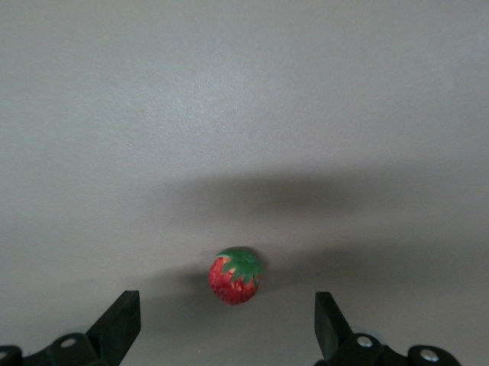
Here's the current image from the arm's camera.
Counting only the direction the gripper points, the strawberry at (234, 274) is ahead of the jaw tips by 0.9 cm.
